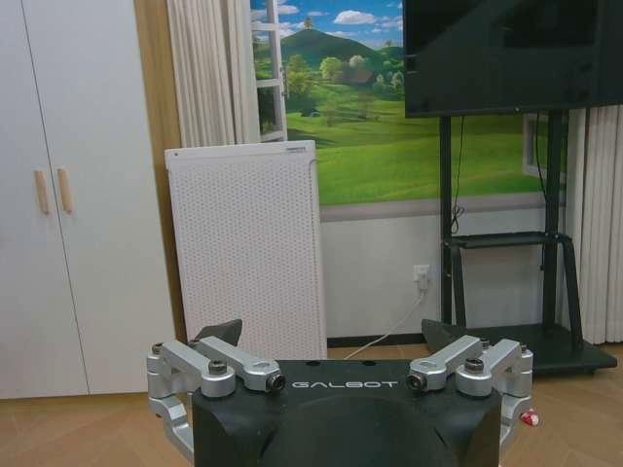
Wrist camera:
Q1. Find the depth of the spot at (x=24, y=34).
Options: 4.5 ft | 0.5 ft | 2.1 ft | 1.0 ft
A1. 4.5 ft

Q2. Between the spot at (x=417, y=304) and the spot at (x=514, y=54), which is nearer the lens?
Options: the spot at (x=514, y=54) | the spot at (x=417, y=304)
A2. the spot at (x=514, y=54)

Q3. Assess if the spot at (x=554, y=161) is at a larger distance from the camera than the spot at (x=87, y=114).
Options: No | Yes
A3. Yes

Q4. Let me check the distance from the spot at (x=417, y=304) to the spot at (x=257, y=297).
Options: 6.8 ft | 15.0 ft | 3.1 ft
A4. 3.1 ft

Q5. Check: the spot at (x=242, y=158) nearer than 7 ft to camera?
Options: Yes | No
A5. Yes

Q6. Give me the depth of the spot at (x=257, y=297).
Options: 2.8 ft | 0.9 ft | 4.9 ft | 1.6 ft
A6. 4.9 ft

